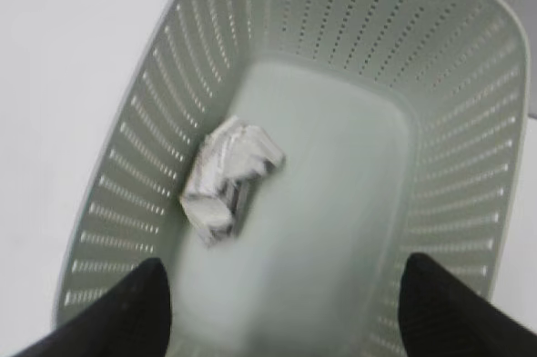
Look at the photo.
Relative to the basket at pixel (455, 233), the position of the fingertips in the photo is lower.
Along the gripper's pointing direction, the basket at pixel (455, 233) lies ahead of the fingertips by 7.3 centimeters.
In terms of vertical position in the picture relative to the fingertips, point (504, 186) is further up.
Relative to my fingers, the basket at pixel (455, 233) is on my right.
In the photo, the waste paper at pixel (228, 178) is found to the left of the gripper.
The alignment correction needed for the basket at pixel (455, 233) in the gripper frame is 7.5 centimeters to the right and 2.3 centimeters down.
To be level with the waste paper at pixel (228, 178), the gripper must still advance 12.9 centimeters.
